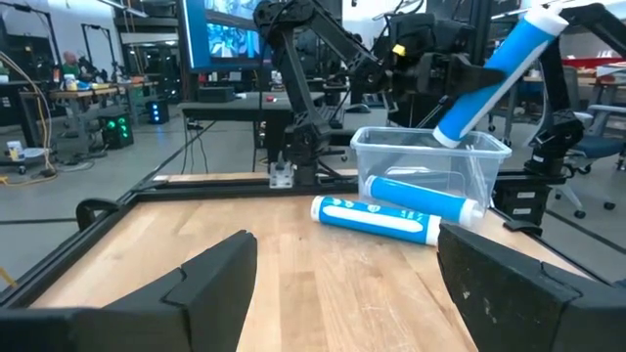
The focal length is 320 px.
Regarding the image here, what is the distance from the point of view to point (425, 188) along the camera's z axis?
1.788 ft

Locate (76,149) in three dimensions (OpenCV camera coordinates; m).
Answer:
(-2.873, -0.358, 3.765)

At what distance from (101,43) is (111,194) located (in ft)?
10.24

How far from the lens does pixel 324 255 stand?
47.7 centimetres

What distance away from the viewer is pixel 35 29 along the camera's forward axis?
4.13m

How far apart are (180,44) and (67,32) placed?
15.392ft

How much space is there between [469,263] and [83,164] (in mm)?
4565

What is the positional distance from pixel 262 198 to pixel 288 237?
0.17 m

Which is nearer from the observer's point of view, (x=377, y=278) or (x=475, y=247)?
(x=475, y=247)

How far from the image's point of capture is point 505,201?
73.8 centimetres

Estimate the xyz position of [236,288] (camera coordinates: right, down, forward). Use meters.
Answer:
(-0.021, 0.029, 0.084)

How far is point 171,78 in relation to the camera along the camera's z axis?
5128 mm

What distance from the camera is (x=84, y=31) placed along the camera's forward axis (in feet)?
14.72

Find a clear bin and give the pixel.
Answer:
(430, 139)

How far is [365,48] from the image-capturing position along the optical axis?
573 millimetres

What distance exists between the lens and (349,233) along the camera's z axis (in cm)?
54.3

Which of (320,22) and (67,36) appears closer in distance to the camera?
(320,22)

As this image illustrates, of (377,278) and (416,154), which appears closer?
(377,278)
